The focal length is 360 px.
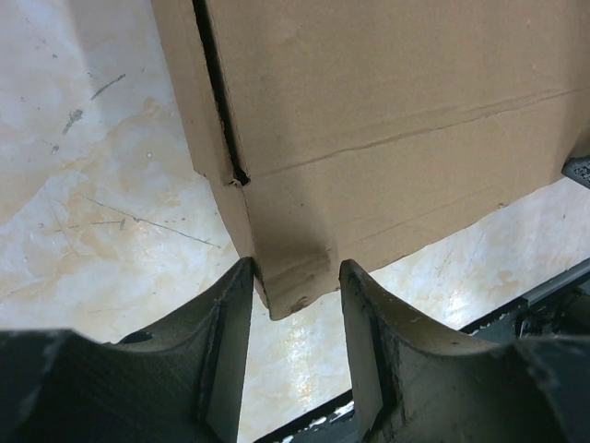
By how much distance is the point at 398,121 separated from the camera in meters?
0.14

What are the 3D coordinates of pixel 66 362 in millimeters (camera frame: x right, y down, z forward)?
(-23, 14, 36)

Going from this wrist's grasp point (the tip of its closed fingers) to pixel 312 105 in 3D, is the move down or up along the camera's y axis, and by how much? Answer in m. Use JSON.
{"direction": "up", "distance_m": 0.058}

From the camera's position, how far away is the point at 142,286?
0.684ft

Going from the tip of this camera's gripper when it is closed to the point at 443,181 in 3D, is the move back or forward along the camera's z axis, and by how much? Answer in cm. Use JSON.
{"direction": "forward", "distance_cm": 2.1}

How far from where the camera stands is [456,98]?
157mm

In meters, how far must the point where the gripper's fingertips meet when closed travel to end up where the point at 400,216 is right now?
0.05

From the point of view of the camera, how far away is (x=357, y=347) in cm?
11.0

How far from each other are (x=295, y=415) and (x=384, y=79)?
0.28 meters

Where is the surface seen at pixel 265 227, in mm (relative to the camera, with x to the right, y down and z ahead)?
(-12, 2, 127)

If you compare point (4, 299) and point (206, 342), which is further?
point (4, 299)

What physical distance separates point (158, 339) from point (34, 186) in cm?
14.2

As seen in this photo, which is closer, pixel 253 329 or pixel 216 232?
pixel 216 232

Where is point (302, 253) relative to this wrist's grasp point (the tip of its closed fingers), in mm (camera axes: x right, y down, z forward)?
(0, -7, -8)

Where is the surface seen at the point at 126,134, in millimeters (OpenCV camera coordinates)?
(-87, -44, 180)

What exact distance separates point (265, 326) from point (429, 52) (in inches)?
7.91

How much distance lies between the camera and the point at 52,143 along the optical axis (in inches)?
6.54

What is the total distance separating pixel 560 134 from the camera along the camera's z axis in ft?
0.70

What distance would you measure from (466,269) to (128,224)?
0.31 m

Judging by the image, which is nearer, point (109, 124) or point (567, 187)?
point (109, 124)

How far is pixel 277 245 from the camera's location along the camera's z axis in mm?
133

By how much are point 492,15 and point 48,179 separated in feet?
0.72

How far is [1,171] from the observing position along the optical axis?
161mm

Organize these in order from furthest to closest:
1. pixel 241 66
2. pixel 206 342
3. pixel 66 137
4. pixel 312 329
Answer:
pixel 312 329
pixel 66 137
pixel 241 66
pixel 206 342

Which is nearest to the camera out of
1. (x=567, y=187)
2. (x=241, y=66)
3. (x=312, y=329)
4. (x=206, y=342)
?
(x=206, y=342)

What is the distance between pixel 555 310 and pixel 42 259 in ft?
1.81

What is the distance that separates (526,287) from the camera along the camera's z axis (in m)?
0.43
